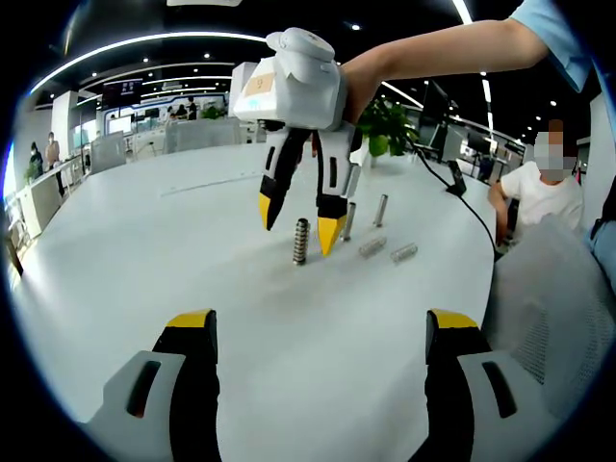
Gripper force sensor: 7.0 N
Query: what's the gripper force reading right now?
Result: 7.0 N
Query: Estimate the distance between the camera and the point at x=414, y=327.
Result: 0.175 metres
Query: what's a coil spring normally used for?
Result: Storing energy or absorbing shock
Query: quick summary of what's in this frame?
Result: A wrist-camera view of a white table in an office, where a hand-held gripper with yellow-tipped fingers is positioned over a few small metal pins and springs.
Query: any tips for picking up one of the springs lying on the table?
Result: Grip it lightly across its middle so it doesn't roll away or get crushed.
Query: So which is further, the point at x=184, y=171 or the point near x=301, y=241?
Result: The point at x=184, y=171
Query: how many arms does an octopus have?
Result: An octopus has eight arms.
